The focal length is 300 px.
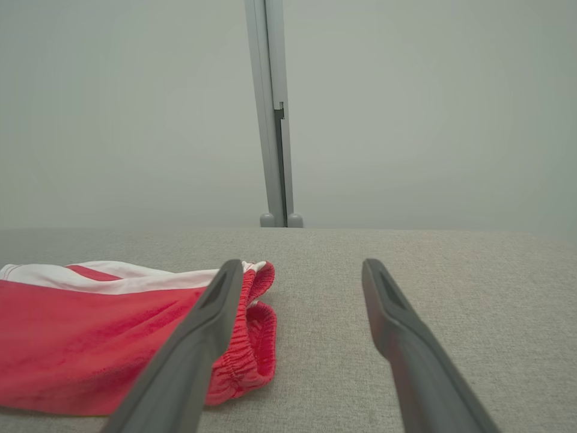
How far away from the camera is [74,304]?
266 mm

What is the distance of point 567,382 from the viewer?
0.613ft

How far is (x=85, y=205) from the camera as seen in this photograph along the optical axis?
2.806ft

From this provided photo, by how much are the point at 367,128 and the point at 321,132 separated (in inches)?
3.91

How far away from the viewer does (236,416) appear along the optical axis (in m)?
0.18

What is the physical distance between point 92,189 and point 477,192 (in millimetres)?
985

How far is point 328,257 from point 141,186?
0.64 m

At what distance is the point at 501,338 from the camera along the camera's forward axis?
0.736 ft

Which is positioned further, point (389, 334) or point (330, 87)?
point (330, 87)

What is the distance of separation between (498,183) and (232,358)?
2.355 ft

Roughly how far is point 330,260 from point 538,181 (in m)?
0.60

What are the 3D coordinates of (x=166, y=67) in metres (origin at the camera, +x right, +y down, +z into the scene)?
(-0.263, -0.320, 0.663)

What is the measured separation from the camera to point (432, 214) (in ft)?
2.33

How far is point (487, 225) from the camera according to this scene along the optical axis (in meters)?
0.70

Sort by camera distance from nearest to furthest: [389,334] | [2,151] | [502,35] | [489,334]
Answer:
[389,334] < [489,334] < [502,35] < [2,151]

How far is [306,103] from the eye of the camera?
651 millimetres

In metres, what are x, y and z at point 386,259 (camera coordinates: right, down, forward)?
(0.115, 0.050, 0.341)

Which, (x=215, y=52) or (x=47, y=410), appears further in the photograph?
(x=215, y=52)

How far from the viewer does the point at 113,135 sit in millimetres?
750

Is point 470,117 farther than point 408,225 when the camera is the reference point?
No

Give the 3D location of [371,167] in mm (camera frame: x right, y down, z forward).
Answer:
(191, -113, 686)

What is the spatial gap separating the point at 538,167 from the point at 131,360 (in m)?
0.80

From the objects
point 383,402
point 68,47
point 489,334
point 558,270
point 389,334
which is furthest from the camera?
point 68,47
